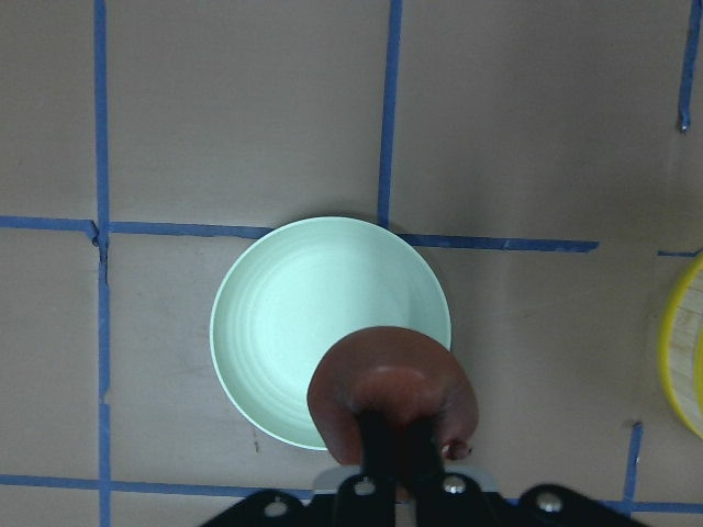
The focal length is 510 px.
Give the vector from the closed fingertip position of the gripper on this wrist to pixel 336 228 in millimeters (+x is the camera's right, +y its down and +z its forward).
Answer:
(-27, -88, 261)

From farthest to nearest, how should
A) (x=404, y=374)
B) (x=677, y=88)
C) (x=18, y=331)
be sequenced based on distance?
(x=18, y=331) → (x=677, y=88) → (x=404, y=374)

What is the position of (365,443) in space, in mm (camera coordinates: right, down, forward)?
(3, 49, 142)

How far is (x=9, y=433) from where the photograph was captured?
466mm

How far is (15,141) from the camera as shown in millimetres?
430

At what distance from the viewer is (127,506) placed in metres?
0.475

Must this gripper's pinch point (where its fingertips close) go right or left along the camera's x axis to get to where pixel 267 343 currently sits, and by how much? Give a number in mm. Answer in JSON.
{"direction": "left", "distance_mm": 89}

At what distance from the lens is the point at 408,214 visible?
1.430 feet

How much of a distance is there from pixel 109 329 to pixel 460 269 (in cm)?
31.5

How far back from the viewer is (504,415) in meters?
0.459

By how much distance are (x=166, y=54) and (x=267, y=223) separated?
161 mm

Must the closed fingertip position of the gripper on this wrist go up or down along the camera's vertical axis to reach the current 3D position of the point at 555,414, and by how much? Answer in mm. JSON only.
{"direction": "down", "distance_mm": 77}

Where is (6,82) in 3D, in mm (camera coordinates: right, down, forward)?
(-292, -153, 424)

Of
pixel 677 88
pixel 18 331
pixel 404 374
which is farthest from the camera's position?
pixel 18 331

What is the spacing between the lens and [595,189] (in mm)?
432

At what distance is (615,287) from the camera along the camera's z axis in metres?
0.443

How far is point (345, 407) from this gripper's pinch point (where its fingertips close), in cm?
2.0

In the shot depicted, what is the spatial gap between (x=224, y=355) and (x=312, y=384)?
27.6 centimetres

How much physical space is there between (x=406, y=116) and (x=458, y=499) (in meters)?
0.360

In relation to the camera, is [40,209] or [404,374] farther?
[40,209]

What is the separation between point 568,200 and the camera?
43.3 cm

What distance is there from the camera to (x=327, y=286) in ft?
1.444

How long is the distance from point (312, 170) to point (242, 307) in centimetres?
13.2

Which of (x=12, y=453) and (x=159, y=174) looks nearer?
(x=159, y=174)

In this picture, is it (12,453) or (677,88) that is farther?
(12,453)

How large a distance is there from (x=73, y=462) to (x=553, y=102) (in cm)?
53.3

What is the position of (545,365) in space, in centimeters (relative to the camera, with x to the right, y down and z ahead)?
(17.0, 8.9, 45.3)
